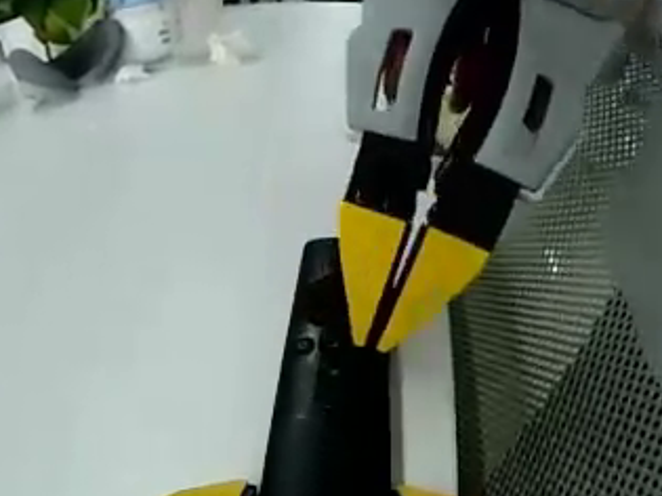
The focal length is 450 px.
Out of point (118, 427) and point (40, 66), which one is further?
point (40, 66)

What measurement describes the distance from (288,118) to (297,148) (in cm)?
6.3

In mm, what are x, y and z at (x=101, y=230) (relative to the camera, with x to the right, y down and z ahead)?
(-134, -11, 236)

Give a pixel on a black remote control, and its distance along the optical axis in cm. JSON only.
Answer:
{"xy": [324, 427], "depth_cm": 12.8}

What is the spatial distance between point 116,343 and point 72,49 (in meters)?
0.54

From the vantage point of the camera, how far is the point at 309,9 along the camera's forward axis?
41.19 inches

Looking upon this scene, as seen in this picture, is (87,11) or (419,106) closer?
(419,106)

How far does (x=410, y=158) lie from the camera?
126mm

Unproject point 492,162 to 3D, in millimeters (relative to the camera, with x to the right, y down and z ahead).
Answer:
(47, -25, 121)

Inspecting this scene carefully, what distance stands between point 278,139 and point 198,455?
251 millimetres

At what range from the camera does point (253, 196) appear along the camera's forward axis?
0.26 m

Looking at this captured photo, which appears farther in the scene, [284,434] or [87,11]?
[87,11]

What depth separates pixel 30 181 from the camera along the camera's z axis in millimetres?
294

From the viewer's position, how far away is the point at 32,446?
0.414 feet

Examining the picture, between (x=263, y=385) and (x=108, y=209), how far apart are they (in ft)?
0.56

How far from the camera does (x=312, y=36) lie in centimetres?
70.1

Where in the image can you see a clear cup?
[196,9]

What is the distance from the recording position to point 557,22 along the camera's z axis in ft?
0.34

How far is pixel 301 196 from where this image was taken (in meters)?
0.26
